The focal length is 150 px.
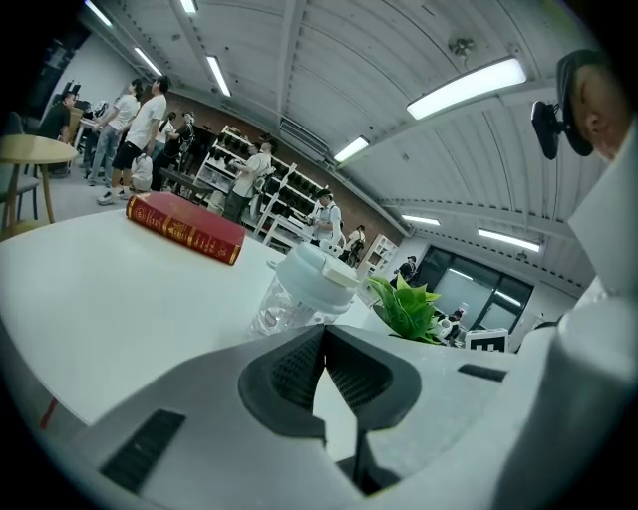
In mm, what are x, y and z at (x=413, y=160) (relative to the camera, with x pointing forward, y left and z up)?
(2162, -1626, 1613)

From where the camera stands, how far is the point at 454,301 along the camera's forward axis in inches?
119.12

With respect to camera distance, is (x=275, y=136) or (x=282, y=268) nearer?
(x=282, y=268)

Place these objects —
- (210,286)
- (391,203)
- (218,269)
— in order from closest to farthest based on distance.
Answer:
(210,286) → (218,269) → (391,203)

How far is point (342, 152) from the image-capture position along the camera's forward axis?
2597 mm

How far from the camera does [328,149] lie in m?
3.265

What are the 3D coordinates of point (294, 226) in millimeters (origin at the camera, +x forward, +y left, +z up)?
(2068, 364, 362)

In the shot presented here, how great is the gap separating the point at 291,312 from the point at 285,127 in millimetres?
4045

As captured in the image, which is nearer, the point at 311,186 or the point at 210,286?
the point at 210,286

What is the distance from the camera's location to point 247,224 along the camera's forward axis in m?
3.421

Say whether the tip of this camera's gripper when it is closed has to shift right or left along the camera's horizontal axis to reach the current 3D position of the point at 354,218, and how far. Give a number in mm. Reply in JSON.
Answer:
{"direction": "right", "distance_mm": 1022}

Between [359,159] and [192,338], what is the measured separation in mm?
3945

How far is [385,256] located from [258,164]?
4484mm

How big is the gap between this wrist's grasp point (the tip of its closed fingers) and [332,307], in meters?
0.039

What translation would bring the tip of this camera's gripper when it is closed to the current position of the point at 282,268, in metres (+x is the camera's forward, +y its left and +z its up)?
(0.049, 0.049, 0.036)

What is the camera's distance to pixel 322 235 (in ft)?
7.043

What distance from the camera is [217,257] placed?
0.287 m

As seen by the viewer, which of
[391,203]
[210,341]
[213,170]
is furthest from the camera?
[391,203]

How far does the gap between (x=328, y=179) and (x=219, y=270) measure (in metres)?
4.315

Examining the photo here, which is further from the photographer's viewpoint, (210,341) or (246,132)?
(246,132)

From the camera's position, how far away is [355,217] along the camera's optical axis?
176.33 inches

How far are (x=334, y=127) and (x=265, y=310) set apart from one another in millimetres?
3455

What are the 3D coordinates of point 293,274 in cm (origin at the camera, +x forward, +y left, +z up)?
(14.7, 2.7, -2.2)

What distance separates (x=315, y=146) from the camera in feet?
10.272

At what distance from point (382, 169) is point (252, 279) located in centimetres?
368.4

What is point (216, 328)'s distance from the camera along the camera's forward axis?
152mm

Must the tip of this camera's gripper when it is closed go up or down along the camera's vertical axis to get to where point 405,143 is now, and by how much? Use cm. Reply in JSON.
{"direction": "up", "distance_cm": 179.5}
